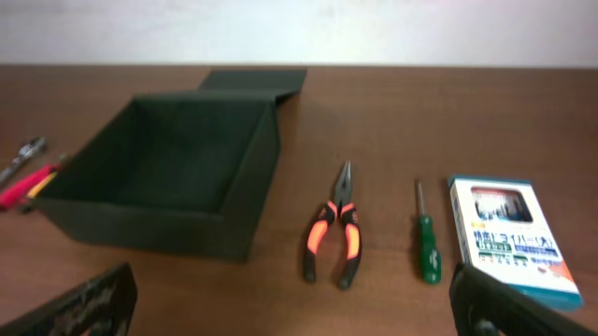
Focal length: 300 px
Operator: If the robot grabbed the green screwdriver @ x=431, y=256 when it meant to grab the orange-black pliers @ x=341, y=204, did it err to the right or left? Answer in JSON.
Robot: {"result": "right"}
Operator: When the green screwdriver @ x=431, y=256 and the orange-black pliers @ x=341, y=204 are slid together sideways, which edge of the green screwdriver @ x=431, y=256 makes contact, left or right? Answer in JSON.
Robot: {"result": "left"}
